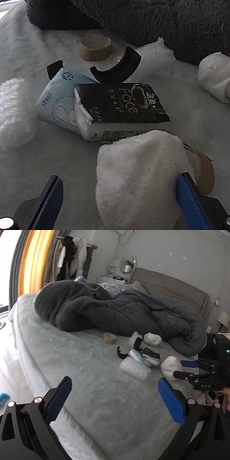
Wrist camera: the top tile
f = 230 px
> Using depth, how far is the bubble-wrap roll at (14, 112) from the spot at pixel (226, 178)?
A. 11.9 centimetres
B. 17.7 centimetres
B
> How far from the tape roll at (95, 45) is the black tissue pack at (120, 109)?
A. 93.9 centimetres
B. 15.2 centimetres
C. 51.2 centimetres
D. 27.9 centimetres
B
> How far is the white wad at (139, 190) from where the picture was taken?
A. 10.9 centimetres
B. 4.1 centimetres
C. 2.5 centimetres
D. 6.7 centimetres
A
